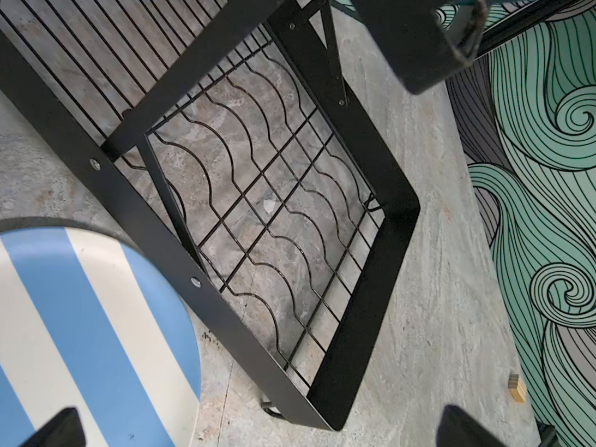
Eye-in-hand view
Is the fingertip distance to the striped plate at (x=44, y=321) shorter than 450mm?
yes
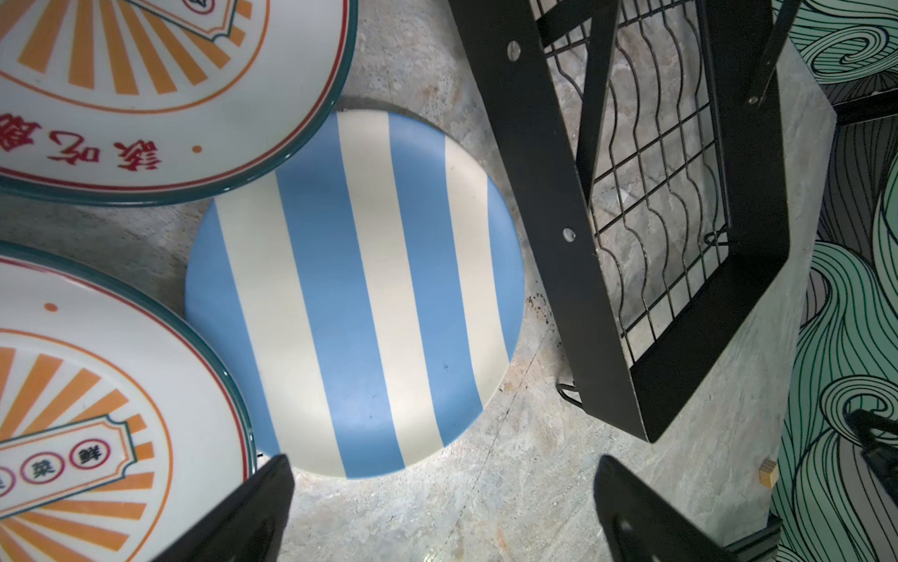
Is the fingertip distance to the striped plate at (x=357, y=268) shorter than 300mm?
yes
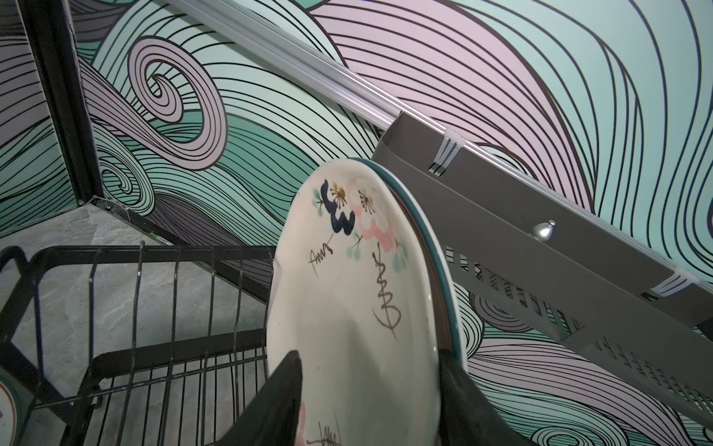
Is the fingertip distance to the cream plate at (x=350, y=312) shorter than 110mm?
yes
